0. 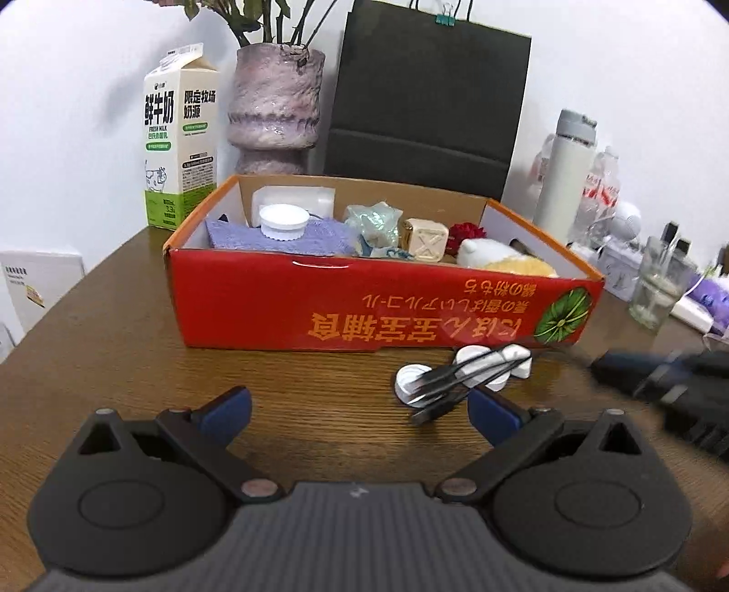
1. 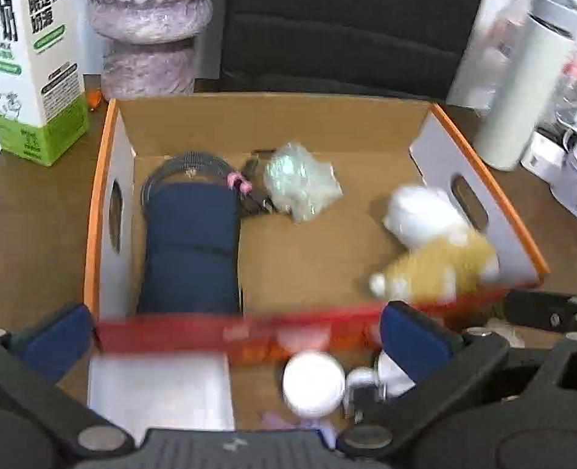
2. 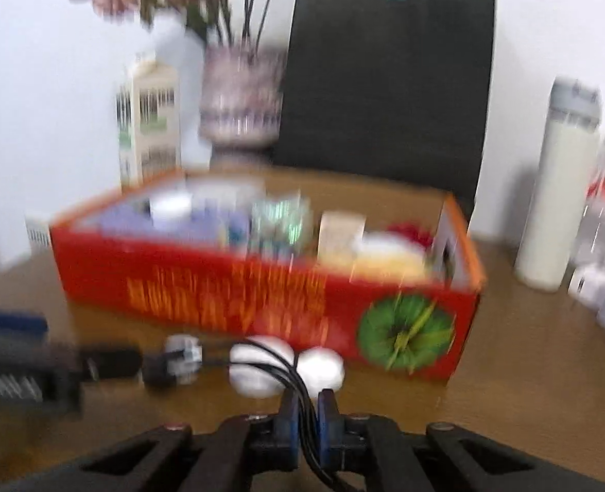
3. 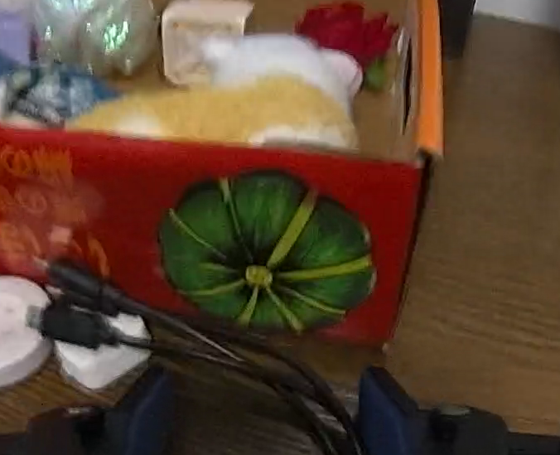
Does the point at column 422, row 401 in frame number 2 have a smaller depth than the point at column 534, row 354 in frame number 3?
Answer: no
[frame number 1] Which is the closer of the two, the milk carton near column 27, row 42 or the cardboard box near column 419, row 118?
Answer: the milk carton
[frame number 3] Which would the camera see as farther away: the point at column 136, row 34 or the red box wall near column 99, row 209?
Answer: the point at column 136, row 34
